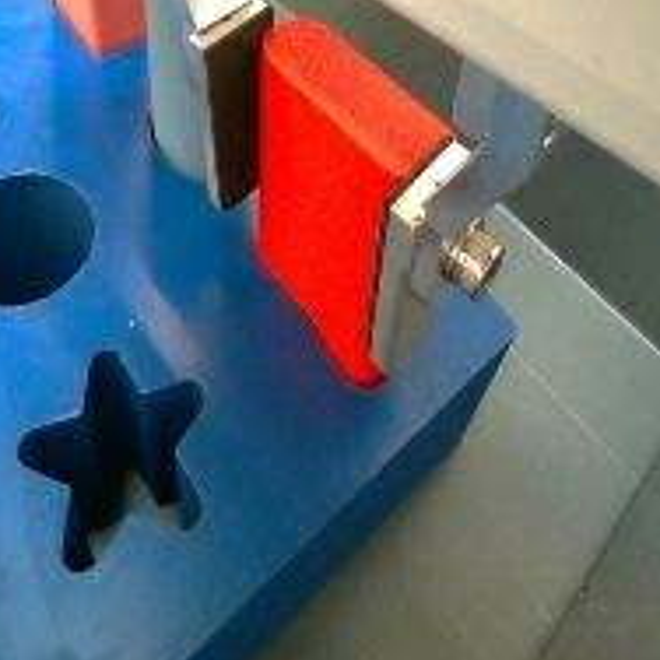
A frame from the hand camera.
dist point <247, 370> to point <419, 328> (cm) = 4.7
point <654, 630> to point <50, 138> straight line (cm) = 22.1
point <114, 345> camera depth (cm) = 14.5
distance camera to point <50, 138> (cm) = 17.9
